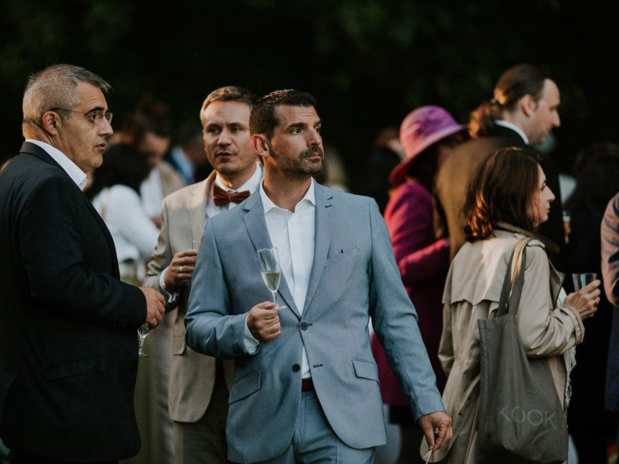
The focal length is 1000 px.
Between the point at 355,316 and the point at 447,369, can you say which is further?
the point at 447,369

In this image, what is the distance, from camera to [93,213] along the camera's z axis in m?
4.11

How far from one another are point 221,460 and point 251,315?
127cm

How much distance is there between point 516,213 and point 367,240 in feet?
3.40

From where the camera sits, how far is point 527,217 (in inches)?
193

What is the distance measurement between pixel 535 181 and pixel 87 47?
7.49 meters

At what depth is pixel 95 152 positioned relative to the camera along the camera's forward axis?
4312 millimetres

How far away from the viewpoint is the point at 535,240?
477 cm

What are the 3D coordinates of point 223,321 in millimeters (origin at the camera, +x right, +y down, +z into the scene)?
(-350, 364, 4074)

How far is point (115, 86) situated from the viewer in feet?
37.4

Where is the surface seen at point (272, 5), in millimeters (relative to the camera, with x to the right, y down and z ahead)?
(-393, -2381, 10570)

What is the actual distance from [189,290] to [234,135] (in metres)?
0.84

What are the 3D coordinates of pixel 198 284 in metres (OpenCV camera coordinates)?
(-0.47, 0.23, 4.27)

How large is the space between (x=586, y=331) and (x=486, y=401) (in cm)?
219

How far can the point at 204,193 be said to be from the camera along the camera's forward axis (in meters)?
5.18

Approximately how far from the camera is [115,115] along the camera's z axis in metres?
11.4

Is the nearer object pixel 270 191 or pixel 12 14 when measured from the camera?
pixel 270 191

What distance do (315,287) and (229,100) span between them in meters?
1.54

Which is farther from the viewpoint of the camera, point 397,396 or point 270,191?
point 397,396

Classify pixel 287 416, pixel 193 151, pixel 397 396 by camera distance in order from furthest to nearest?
pixel 193 151 > pixel 397 396 > pixel 287 416

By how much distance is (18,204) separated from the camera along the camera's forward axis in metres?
3.96

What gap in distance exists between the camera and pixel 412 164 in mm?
6649

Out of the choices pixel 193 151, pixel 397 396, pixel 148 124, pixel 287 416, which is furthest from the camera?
pixel 193 151
